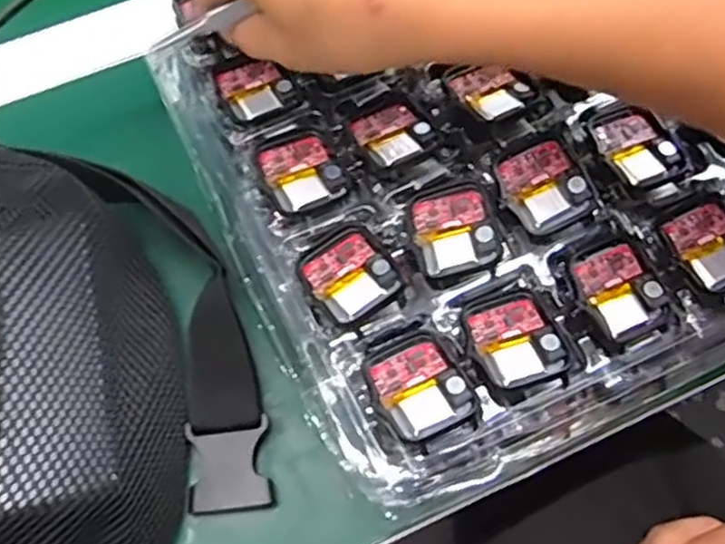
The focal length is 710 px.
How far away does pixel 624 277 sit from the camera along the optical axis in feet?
1.02

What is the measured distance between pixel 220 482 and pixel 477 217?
16.2cm

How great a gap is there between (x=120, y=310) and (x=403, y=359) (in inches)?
5.08

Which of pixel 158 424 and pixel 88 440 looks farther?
pixel 158 424

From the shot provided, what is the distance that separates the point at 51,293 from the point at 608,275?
233 millimetres

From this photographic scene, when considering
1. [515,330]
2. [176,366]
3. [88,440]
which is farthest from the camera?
[176,366]

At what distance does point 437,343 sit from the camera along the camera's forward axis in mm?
297

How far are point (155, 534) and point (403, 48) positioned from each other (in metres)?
0.22

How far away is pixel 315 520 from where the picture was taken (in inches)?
12.56

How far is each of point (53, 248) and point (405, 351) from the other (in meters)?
0.15

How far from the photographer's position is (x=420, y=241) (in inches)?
12.44

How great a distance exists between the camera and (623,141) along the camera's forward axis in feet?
1.11

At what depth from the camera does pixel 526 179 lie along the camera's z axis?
323 millimetres

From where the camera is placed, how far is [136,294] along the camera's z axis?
33.2cm

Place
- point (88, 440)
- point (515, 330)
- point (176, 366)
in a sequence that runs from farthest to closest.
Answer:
1. point (176, 366)
2. point (515, 330)
3. point (88, 440)

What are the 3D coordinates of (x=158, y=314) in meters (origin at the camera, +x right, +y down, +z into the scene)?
(-0.099, 0.021, 0.341)

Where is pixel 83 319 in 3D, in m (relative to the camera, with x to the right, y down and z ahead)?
(-0.116, 0.020, 0.293)

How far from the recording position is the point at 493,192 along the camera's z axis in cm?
32.2

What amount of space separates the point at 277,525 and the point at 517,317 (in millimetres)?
141

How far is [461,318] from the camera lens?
303mm

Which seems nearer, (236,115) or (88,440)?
(88,440)

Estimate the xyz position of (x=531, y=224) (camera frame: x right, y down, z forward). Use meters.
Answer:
(0.075, -0.021, 0.320)

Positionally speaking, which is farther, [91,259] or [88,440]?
[91,259]
